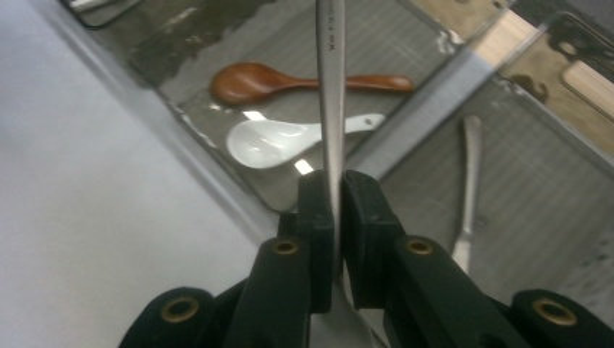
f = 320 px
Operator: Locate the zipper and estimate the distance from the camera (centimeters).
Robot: I can't see the zipper here.
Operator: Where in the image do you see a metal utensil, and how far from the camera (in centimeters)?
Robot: x=332, y=109, 9.1 cm
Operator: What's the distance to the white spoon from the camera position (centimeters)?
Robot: That's 25.6 cm.
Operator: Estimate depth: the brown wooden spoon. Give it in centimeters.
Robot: Maybe 28.0 cm.
